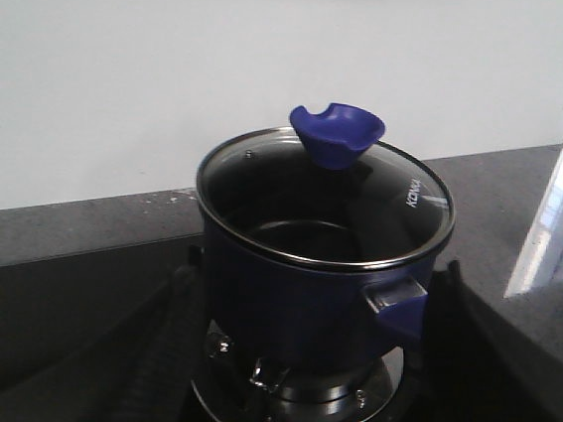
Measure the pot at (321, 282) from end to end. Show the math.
True size ≈ 15.6 cm
Edges: (318, 114), (340, 371)
Size in pixels = √((340 − 318)² + (371 − 114)²) = 258 px
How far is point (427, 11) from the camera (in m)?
0.59
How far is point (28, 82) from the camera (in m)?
0.46
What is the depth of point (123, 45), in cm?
47.4
